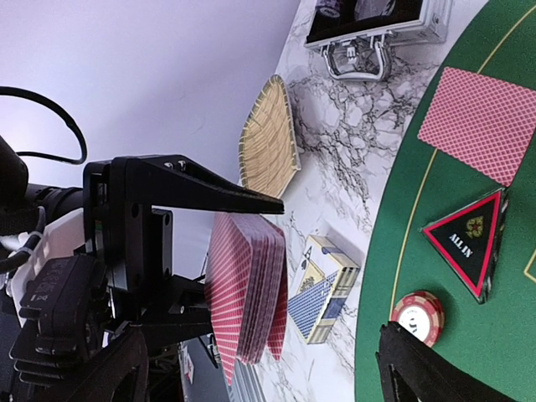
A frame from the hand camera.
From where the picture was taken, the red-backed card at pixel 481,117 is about 0.147m away.
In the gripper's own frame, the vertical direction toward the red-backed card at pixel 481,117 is up.
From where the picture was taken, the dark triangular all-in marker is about 0.141m away.
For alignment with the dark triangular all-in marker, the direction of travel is right.
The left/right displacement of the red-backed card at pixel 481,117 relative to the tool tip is 0.145m right.
